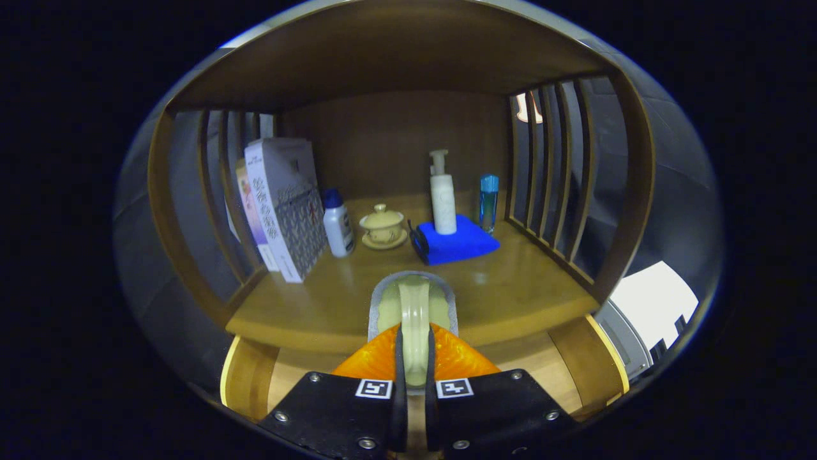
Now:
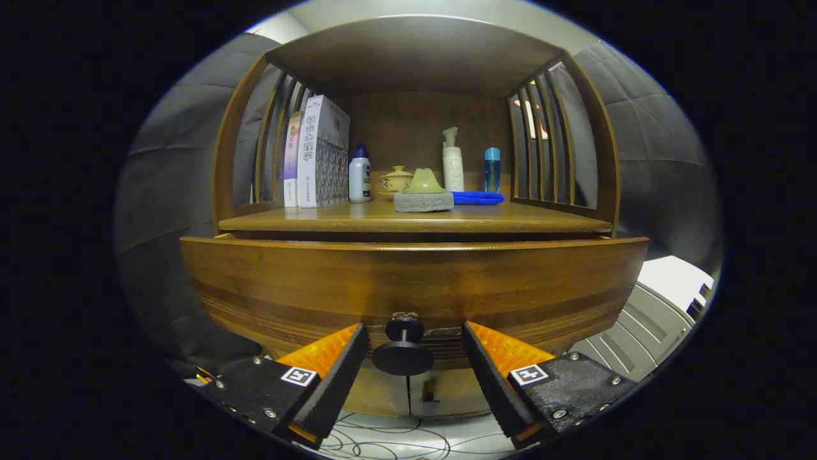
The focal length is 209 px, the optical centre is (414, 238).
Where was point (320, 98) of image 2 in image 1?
[260, 149]
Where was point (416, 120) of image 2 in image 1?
[394, 131]
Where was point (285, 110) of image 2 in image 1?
[225, 161]
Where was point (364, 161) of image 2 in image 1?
[339, 212]
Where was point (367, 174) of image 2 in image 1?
[346, 225]
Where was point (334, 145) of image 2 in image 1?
[299, 196]
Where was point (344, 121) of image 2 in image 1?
[305, 152]
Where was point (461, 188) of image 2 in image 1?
[452, 225]
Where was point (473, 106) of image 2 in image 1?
[465, 107]
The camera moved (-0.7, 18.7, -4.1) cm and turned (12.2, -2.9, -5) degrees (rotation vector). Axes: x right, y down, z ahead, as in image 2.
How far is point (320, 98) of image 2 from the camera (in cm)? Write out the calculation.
Same point in image 1: (260, 149)
Lens distortion: too large to triangulate
Depth ~ 26.9 cm
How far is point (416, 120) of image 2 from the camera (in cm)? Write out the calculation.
Same point in image 1: (394, 131)
Lens distortion: too large to triangulate
Depth ~ 47.2 cm
